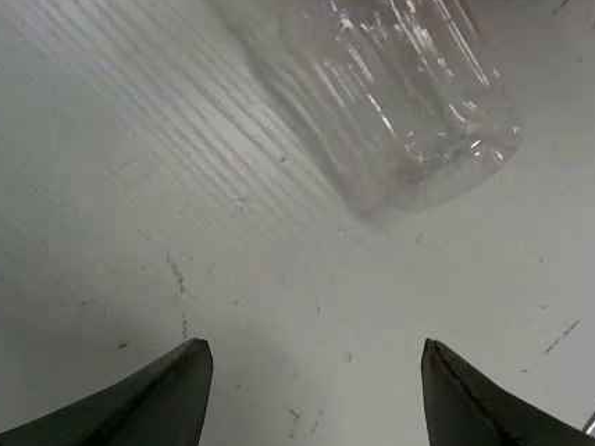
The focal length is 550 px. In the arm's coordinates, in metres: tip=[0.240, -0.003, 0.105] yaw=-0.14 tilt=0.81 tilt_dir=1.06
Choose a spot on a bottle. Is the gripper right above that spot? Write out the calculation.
Bottle: pixel (360, 42)
Spot straight below the gripper: (246, 300)
Gap right in the picture ≈ 0.051 m
Gap up in the picture ≈ 0.112 m
Picture right, in the arm's axes = (cos(yaw), sin(yaw)) = (cos(-0.14), sin(-0.14)) = (0.990, -0.140)
Picture up, in the arm's axes = (-sin(yaw), cos(yaw)) = (0.140, 0.990)
Move = gap right * picture right + gap up * picture up = 0.051 * (0.990, -0.140) + 0.112 * (0.140, 0.990) = (0.066, 0.104) m
Goal = tip + move = (0.240, -0.003) + (0.066, 0.104) = (0.306, 0.101) m
Distance to move = sqrt(0.066^2 + 0.104^2) = 0.123 m
Lined up (within 0.02 m)? 0.123 >= 0.02, so no
